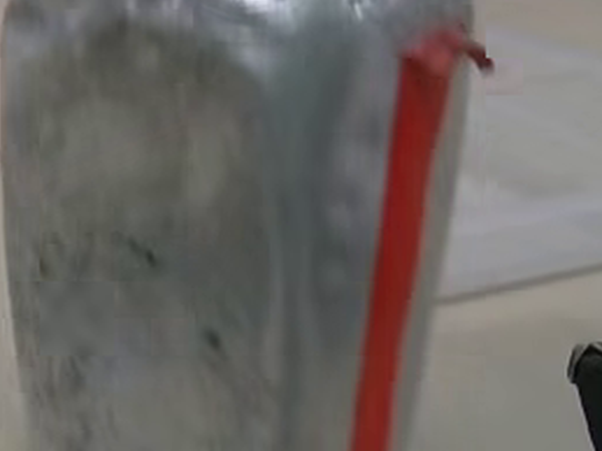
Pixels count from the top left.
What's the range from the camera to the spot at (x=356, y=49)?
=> 87 mm
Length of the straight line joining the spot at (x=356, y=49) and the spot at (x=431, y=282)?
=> 39 mm
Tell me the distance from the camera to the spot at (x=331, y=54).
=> 85 mm
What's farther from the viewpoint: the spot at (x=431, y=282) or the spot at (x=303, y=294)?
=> the spot at (x=431, y=282)
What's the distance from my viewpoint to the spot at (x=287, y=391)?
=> 100 mm
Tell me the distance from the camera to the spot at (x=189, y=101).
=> 85 mm
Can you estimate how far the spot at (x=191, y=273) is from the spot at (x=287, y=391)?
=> 18 mm
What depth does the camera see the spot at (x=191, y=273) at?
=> 92 mm
